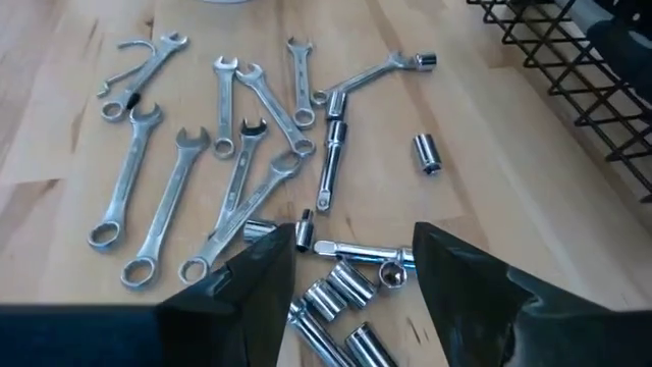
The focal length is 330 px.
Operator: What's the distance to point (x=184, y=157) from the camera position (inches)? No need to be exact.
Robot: 9 in
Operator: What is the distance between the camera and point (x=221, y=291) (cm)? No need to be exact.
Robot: 6 cm
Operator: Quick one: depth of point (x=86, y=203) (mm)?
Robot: 214 mm
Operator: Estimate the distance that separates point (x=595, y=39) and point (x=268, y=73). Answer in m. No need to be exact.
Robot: 0.25 m
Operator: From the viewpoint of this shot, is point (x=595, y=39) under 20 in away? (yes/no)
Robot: Yes
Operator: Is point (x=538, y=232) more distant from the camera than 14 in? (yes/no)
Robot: No
